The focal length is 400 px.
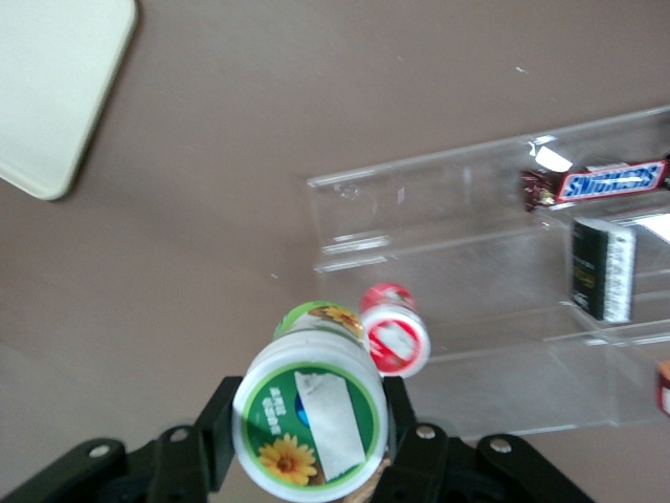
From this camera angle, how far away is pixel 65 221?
49.2cm

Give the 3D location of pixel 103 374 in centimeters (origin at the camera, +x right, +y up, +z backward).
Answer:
(-31.6, -16.4, -53.4)

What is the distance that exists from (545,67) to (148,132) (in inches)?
17.22

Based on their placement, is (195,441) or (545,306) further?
(545,306)

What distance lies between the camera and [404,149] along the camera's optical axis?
43.9 centimetres

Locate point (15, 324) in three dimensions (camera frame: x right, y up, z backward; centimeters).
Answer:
(-43.1, -9.6, -53.0)

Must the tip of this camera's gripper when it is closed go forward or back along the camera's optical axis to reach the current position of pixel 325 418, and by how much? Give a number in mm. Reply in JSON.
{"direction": "back", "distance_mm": 22}

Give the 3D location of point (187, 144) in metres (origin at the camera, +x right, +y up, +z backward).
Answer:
(-0.174, 0.123, -0.459)

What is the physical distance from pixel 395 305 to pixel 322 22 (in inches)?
12.08

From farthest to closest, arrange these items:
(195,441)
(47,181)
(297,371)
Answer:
(47,181) → (297,371) → (195,441)

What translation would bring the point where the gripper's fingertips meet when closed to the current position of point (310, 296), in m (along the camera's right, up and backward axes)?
(-0.026, 0.001, -0.329)

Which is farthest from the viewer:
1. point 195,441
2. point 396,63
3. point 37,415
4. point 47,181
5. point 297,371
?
point 37,415

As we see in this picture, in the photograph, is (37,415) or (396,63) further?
(37,415)

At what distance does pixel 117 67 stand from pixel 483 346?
1.705ft

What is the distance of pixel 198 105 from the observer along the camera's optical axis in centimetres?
44.9

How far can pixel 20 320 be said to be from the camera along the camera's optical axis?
52.8cm

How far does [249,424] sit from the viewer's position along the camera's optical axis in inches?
5.22

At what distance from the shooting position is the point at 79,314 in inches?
20.40

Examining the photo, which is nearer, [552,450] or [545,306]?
[545,306]

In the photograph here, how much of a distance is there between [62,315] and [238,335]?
236mm

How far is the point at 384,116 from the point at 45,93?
1.276ft

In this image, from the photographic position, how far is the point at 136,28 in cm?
43.7

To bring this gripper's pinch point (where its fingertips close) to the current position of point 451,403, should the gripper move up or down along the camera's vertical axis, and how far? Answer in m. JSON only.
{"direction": "down", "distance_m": 0.074}

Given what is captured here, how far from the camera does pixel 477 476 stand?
0.094 meters

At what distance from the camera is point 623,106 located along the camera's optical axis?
410mm

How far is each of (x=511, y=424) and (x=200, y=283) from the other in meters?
0.368

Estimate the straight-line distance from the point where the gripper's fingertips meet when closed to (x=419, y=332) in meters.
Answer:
0.160
